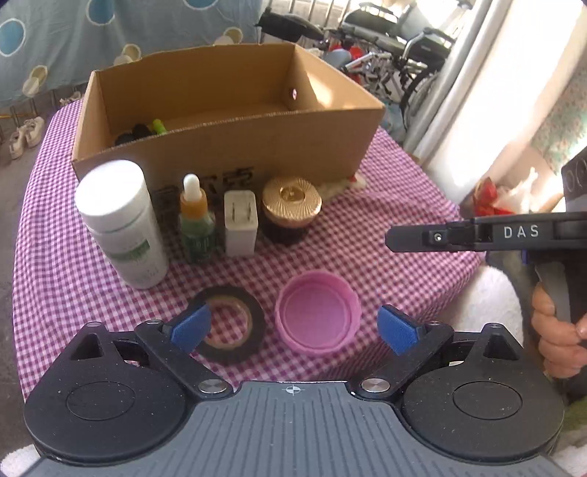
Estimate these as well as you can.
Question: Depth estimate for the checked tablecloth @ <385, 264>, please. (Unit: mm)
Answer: Looks like 275 mm.

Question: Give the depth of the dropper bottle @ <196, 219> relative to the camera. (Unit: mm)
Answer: Looks like 181 mm.

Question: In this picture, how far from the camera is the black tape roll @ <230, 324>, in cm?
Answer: Somewhere near 20.8 cm.

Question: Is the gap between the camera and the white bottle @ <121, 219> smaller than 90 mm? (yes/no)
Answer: No

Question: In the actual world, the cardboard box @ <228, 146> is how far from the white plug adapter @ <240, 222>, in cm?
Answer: Around 6.0 cm, point to point.

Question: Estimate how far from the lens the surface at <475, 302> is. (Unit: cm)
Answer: I'd estimate 28.5 cm.

